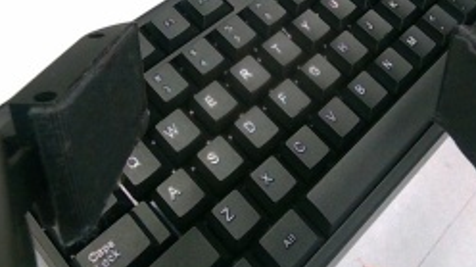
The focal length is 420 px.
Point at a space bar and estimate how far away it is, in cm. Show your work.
Location: (336, 194)
Endpoints: (371, 133), (398, 160)
Apparent size = sqrt((398 - 371)^2 + (160 - 133)^2) = 38 px
Physical size ≈ 1.5 cm
Distance = focal length * physical size / apparent size = 420 * 1.5 / 38 = 16.6 cm
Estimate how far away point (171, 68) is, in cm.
17.1
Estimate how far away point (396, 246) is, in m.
0.166
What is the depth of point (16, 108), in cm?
7.2
